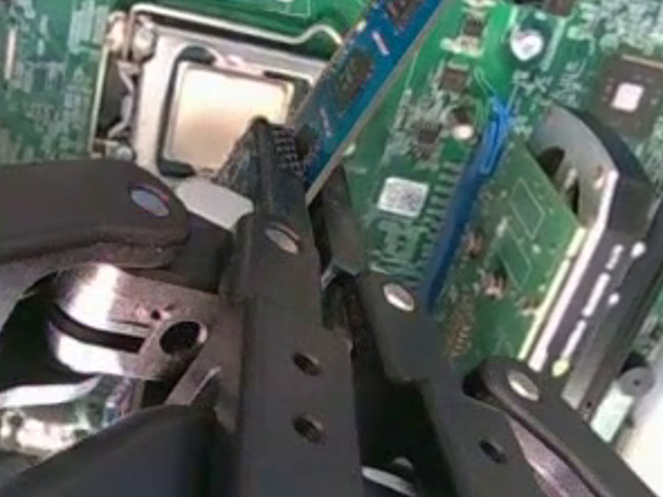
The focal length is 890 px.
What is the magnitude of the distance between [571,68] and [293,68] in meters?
0.08

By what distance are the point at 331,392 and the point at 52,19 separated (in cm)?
18.0

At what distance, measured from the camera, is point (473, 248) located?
25.3cm

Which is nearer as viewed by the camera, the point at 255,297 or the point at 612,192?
the point at 255,297

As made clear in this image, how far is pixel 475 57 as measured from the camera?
0.25 m

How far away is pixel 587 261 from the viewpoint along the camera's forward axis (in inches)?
8.07

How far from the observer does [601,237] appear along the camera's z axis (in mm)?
203

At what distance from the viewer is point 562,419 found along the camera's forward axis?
0.401ft

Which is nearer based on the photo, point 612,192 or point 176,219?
point 176,219

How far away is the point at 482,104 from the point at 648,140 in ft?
0.17

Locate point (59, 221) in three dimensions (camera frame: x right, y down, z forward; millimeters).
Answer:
(-32, -3, 101)

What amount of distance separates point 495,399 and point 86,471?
2.45 inches

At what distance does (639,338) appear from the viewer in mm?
305

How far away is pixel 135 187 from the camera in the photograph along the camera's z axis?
11.8cm

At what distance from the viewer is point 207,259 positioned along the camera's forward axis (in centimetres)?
12.7

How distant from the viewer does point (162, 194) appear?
0.12 meters

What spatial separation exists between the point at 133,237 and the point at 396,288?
0.144 ft

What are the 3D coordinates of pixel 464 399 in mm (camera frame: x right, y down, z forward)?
(16, 18, 109)

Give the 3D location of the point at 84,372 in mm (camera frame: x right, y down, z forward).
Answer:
(-32, 16, 113)

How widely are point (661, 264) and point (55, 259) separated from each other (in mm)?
222
